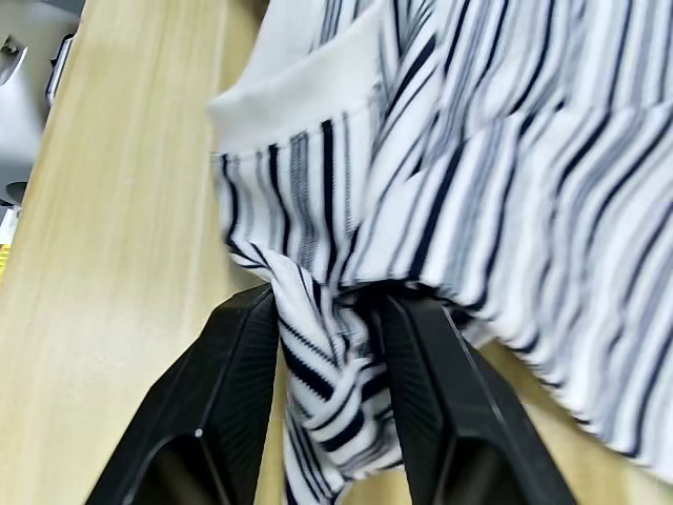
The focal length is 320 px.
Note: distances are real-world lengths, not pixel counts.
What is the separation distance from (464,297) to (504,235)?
0.079ft

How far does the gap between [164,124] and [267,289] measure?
0.11 m

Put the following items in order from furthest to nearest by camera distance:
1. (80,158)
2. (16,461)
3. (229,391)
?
(80,158) > (16,461) > (229,391)

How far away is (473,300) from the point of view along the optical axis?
8.4 centimetres

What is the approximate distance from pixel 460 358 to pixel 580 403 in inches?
2.49

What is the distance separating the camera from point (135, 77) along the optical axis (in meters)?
0.16

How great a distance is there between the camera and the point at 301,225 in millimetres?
105

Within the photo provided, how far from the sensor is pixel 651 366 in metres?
0.10

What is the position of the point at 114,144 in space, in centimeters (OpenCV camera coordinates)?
(-10.2, -5.9, 14.7)

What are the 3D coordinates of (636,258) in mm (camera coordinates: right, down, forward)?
(94, -4, 98)

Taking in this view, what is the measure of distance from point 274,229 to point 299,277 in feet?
0.09

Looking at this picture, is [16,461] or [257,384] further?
[16,461]

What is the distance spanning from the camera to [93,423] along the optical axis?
11.1cm

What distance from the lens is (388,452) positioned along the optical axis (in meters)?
0.08

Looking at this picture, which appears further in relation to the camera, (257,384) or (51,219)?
(51,219)

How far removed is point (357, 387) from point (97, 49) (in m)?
0.22

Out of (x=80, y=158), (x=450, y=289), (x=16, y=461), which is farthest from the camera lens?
(x=80, y=158)

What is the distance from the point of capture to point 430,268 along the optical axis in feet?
0.27

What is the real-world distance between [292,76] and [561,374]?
12.5 centimetres

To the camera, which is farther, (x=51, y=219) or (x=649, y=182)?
(x=51, y=219)

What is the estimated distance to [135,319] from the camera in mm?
121

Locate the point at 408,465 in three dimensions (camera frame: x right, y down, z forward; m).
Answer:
(0.016, 0.041, 0.067)

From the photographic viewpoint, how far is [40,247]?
0.14 m
